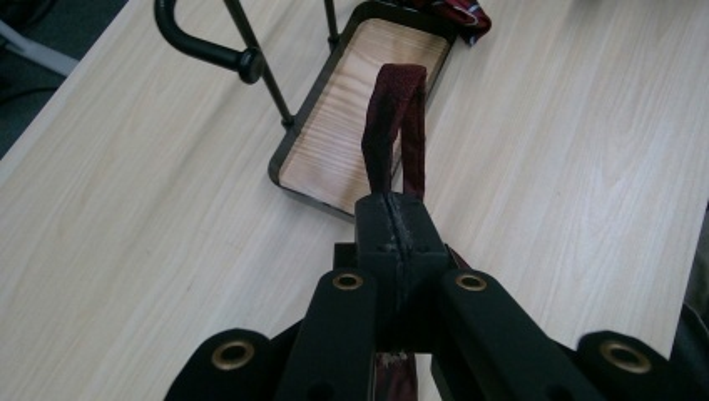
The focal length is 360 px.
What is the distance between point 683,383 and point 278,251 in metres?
0.274

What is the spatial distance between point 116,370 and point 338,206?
0.220 m

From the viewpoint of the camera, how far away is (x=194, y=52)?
135 millimetres

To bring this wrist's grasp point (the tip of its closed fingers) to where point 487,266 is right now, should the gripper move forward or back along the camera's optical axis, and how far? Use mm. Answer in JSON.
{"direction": "forward", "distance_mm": 168}

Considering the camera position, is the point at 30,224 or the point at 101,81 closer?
the point at 30,224

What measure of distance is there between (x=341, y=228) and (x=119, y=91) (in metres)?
0.283

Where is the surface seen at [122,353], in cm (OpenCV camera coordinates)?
(-18.6, 12.4, 29.0)

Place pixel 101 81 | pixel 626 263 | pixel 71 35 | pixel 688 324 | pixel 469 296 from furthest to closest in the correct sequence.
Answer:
pixel 71 35 > pixel 101 81 > pixel 688 324 > pixel 626 263 > pixel 469 296

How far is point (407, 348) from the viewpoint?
0.082m

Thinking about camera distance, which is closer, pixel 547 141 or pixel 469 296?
pixel 469 296

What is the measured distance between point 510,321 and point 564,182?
278 mm

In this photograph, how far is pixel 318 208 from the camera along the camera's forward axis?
0.303 metres

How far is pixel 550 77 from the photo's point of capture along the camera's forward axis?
0.328 meters

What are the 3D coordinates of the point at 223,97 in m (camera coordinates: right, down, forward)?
(-0.129, -0.102, 0.360)

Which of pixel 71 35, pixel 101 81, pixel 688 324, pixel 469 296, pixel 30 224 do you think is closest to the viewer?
pixel 469 296

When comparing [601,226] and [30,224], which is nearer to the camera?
[601,226]

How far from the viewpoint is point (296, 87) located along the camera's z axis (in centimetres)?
35.4

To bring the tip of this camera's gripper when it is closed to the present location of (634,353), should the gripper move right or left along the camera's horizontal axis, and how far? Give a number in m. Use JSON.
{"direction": "right", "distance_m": 0.034}

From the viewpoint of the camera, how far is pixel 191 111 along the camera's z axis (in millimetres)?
358

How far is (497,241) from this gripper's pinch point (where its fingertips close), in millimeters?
204

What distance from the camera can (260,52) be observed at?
134 millimetres

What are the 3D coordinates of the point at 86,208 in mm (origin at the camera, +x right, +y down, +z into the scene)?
(-250, 8, 336)

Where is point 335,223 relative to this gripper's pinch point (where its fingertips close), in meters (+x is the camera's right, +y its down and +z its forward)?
(-0.025, 0.013, 0.193)

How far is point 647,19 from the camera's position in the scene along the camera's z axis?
335mm

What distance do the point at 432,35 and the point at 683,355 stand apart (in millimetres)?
346

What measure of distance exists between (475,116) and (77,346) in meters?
0.391

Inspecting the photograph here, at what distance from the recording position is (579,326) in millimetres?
260
